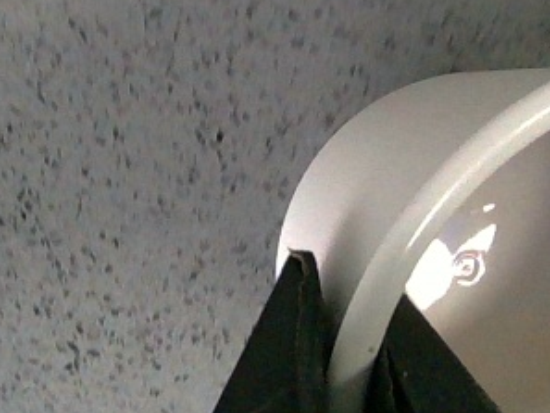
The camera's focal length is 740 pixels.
What's the z-distance of point 34,295 from the camera (millimeters)? Answer: 194 mm or so.
Please tell me the depth of point 212,128 as seen from the camera. Answer in millimeters. Answer: Its depth is about 191 mm.
How far off is point 152,128 from whoever took this picture (millimeters)? Answer: Close to 190 mm.
Depth to point 302,63, please. Answer in millimeters. Answer: Roughly 190 mm from the viewpoint.
Depth of point 237,41 from the viewer (millimeters)? Answer: Maybe 189 mm.
Between point 367,43 and point 237,41, how far is it (millimeters)? Answer: Close to 34 mm.
Estimate depth: point 260,13. Answer in millimeters. Answer: Somewhere near 188 mm.
How far is point 302,63 away from point 260,13 (millimeters)? Answer: That's roughly 17 mm.
